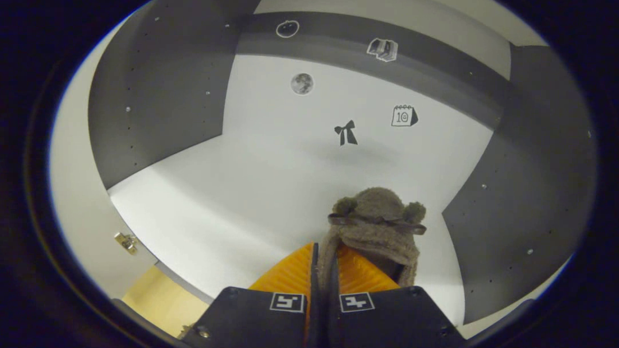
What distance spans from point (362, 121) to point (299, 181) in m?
0.142

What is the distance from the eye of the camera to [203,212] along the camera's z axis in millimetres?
186

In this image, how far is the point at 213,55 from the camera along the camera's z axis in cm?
22.0

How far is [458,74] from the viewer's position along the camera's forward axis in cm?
16.0

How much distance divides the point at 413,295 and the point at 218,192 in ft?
0.779

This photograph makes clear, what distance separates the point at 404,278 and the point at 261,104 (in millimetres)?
338

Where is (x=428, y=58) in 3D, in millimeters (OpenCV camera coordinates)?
(165, -188, 169)

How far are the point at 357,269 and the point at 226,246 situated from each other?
127 mm

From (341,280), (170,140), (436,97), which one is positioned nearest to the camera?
(341,280)

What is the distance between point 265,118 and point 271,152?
7.2 cm

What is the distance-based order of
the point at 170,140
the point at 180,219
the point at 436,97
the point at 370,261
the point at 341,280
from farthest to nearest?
1. the point at 170,140
2. the point at 436,97
3. the point at 180,219
4. the point at 370,261
5. the point at 341,280

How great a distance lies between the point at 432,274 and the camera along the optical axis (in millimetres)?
158

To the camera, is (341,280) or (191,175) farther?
(191,175)

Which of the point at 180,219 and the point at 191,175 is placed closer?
the point at 180,219

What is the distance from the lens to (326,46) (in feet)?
0.700

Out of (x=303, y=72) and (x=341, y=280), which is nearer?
(x=341, y=280)

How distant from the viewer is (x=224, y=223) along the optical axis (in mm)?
181

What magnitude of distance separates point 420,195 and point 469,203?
9.4cm

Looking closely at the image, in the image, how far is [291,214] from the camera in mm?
218

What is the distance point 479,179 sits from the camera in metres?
0.196

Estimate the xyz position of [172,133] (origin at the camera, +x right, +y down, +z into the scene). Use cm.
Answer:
(-22.4, -7.3, 23.0)

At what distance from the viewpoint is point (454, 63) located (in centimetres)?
15.3

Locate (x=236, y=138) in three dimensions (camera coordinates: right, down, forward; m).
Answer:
(-0.154, -0.083, 0.356)
